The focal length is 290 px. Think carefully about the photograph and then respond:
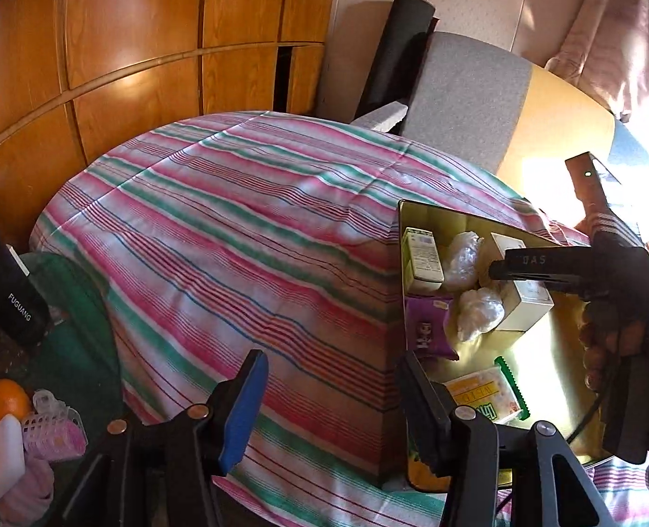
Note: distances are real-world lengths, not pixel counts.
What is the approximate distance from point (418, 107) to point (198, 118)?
28.60 inches

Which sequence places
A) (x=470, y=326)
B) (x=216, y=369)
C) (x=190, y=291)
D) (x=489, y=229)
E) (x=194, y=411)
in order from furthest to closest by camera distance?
(x=489, y=229) → (x=190, y=291) → (x=470, y=326) → (x=216, y=369) → (x=194, y=411)

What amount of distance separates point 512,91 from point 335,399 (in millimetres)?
1055

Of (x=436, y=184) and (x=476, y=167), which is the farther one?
(x=476, y=167)

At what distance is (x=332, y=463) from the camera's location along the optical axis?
0.523 feet

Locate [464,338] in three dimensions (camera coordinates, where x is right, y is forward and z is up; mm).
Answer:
(124, 227, -65)

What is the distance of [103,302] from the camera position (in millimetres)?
223

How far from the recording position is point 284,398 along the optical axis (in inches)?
7.46

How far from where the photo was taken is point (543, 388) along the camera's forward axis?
0.206 metres

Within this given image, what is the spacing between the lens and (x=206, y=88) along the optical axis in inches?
26.80

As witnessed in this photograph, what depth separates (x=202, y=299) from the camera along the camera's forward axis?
24.2cm

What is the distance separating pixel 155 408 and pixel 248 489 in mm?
93

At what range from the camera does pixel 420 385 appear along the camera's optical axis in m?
0.086

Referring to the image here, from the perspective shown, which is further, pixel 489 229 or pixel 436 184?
pixel 436 184

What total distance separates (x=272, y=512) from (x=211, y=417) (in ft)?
0.449

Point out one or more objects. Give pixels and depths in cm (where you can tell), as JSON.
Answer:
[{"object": "purple packet", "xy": [426, 327], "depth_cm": 21.1}, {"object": "cracker pack", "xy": [487, 393], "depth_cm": 17.8}, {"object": "carton", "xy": [524, 289], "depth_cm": 22.5}, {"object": "pink basket", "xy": [55, 430]}]

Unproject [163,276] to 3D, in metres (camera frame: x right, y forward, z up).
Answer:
(-0.159, 0.254, -0.011)

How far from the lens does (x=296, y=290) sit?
0.862 feet
